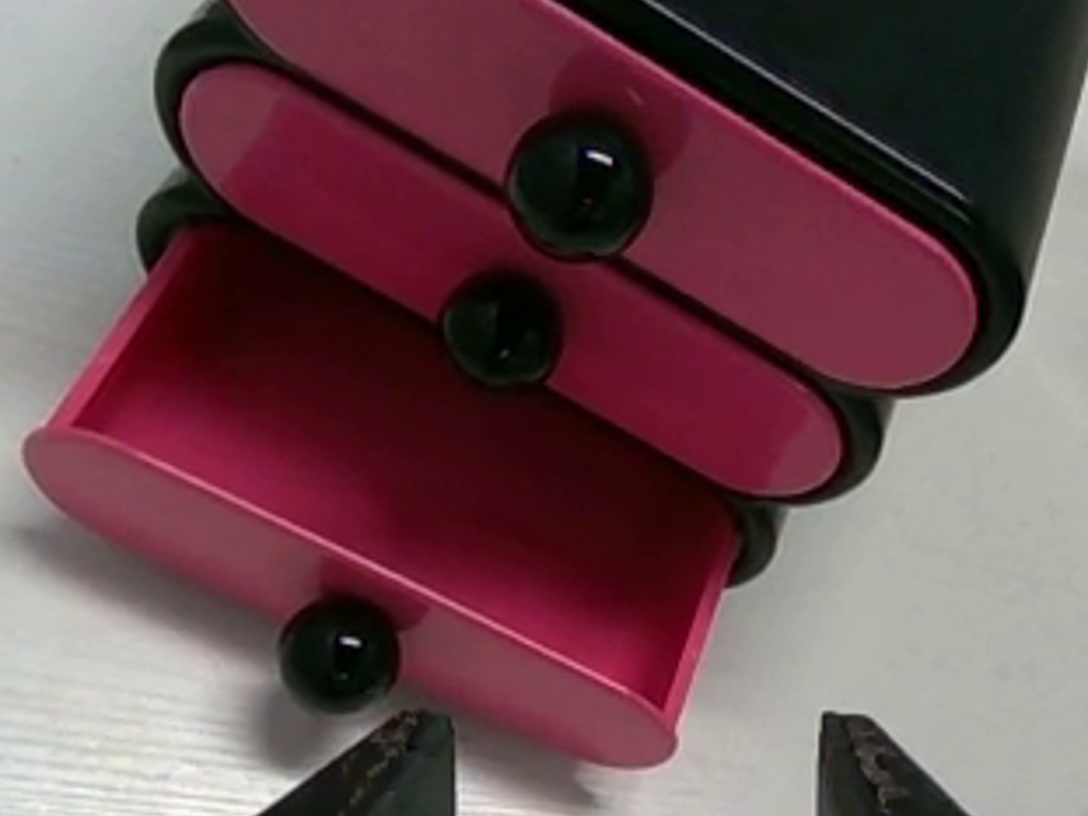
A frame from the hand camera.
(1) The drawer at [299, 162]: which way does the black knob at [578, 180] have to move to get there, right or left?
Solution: left
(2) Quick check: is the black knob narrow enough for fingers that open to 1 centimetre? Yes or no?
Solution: No
